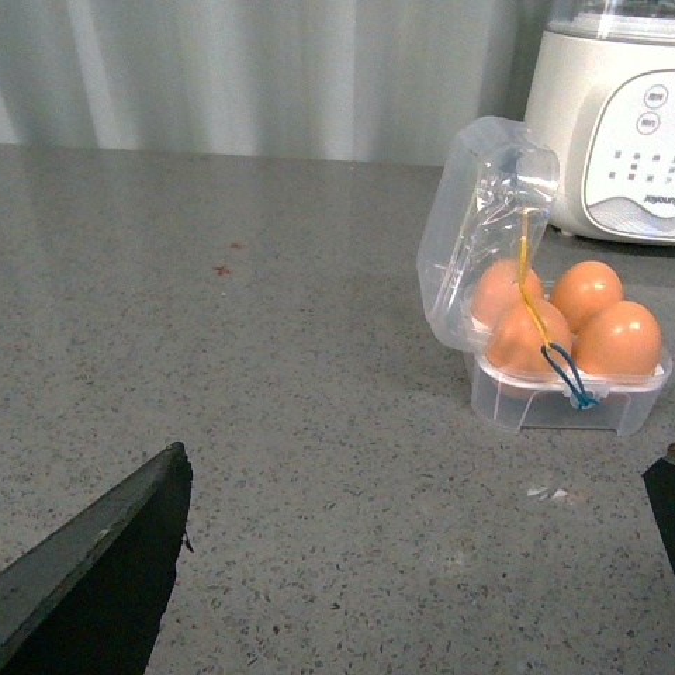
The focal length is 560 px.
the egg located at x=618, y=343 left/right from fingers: 10.9 centimeters right
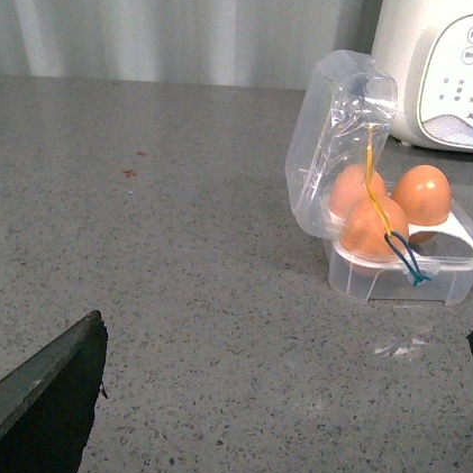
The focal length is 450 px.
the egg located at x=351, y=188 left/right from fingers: 5.3 centimeters right
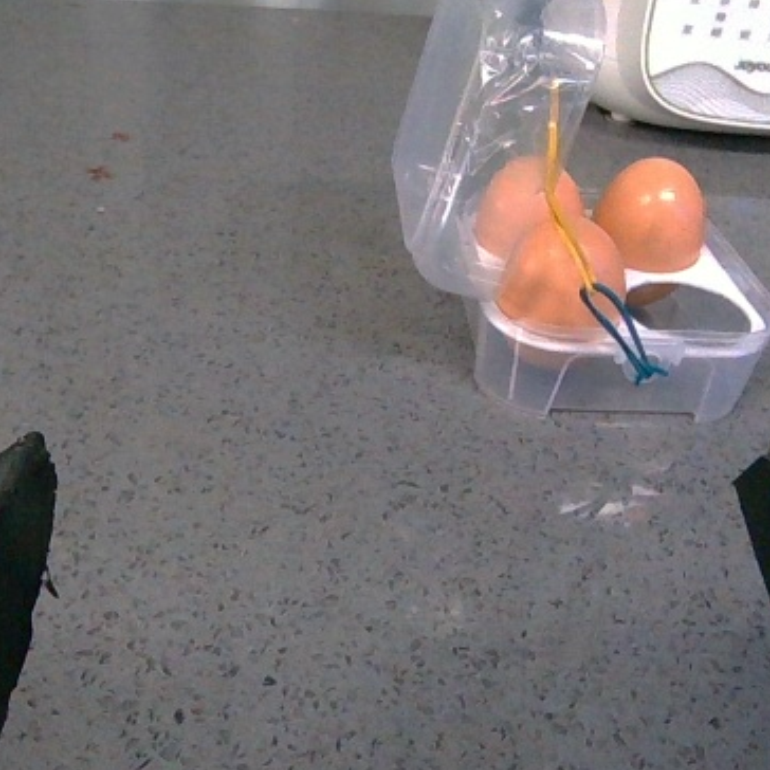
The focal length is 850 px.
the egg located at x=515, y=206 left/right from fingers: 5.3 centimeters right
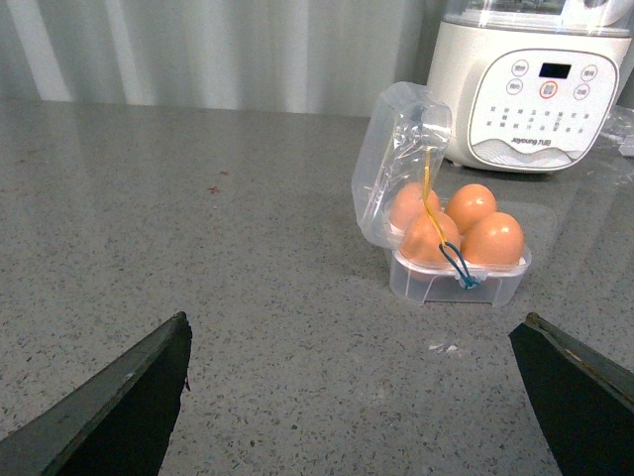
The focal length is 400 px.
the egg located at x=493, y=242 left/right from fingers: 11.0 centimeters right
